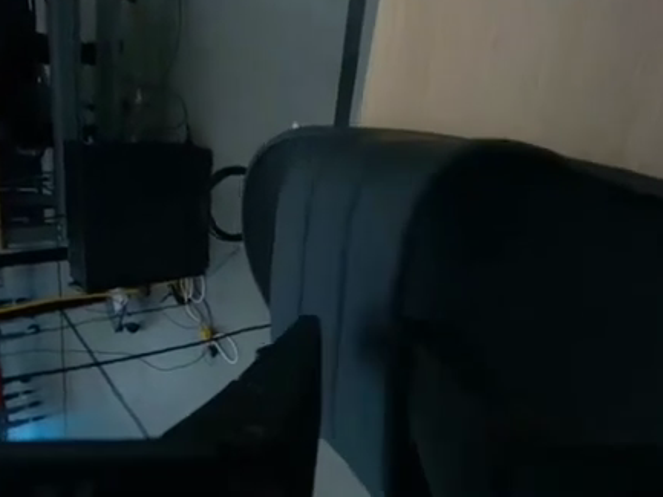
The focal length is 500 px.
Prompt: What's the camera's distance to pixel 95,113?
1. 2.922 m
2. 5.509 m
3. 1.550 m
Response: 1

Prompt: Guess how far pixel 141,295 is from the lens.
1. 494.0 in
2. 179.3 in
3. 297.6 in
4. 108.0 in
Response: 4

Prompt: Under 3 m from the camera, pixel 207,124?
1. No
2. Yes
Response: 2

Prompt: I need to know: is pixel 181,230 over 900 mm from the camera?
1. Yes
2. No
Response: 1

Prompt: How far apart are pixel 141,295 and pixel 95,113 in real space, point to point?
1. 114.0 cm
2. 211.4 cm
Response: 1

